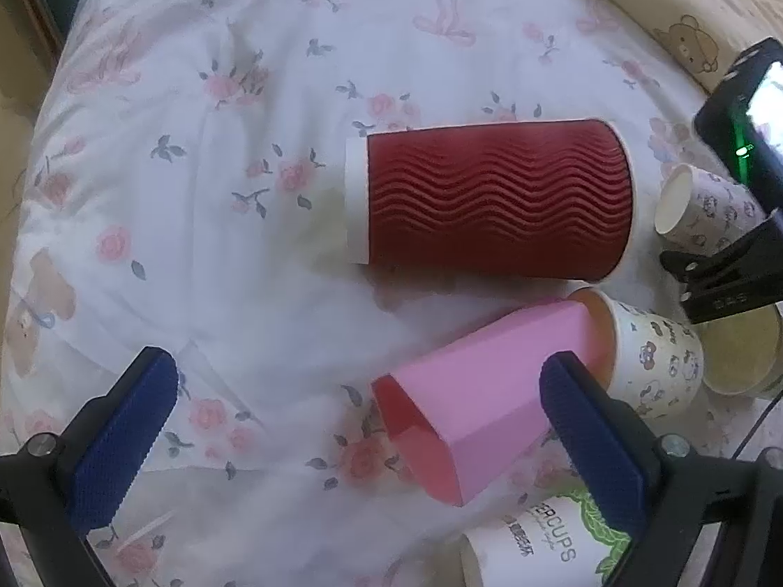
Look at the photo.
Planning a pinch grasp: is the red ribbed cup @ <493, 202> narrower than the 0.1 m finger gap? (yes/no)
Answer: Yes
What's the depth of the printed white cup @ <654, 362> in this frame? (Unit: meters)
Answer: It's about 0.150 m away.
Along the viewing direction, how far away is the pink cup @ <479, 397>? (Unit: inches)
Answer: That's 5.6 in.
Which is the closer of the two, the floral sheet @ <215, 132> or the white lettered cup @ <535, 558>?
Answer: Pretty sure it's the white lettered cup.
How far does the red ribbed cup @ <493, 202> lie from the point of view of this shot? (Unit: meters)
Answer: 0.168 m, roughly.
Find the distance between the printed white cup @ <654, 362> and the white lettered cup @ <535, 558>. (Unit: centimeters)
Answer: That's roughly 9.7 cm.
